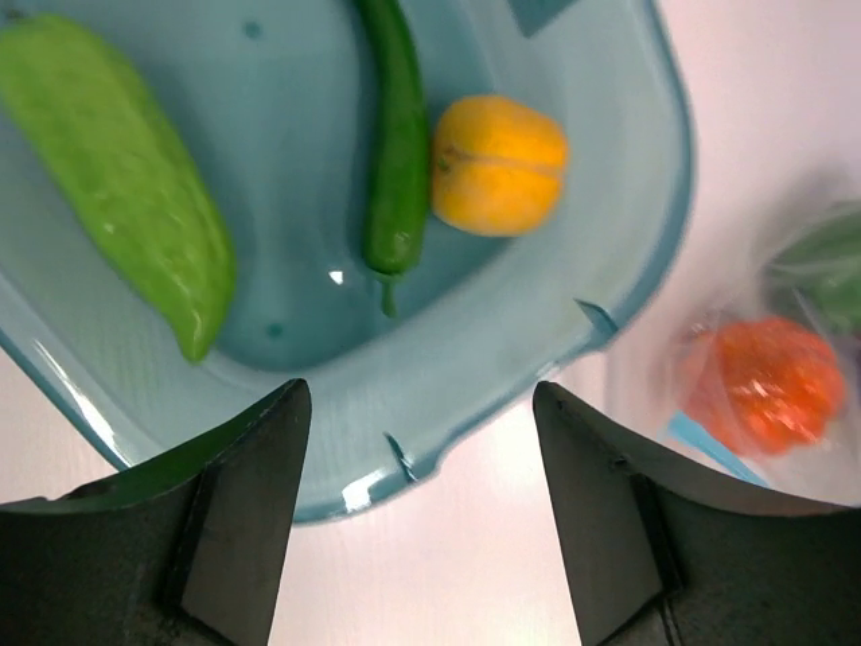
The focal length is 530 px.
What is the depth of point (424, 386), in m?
0.279
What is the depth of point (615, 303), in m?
0.213
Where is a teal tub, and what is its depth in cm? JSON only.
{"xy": [538, 350], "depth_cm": 21.2}
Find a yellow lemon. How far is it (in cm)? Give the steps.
Location: (497, 163)
Edge pixels: (498, 236), (502, 97)
Size in pixels = sqrt((502 - 498)**2 + (236 - 97)**2) = 139 px
Physical size ~ 6.0 cm
Depth = focal length * physical size / size in pixels = 530 * 6.0 / 139 = 22.9 cm
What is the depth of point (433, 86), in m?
0.260
